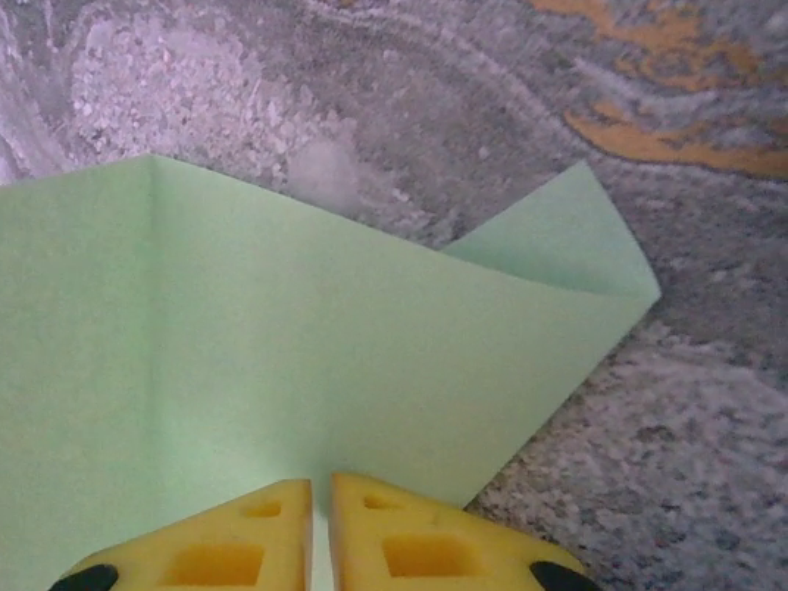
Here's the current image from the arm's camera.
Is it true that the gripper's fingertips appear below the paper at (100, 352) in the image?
yes
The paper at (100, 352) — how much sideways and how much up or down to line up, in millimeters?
40 mm left, 18 mm up
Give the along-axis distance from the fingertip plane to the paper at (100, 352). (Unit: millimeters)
approximately 18 mm
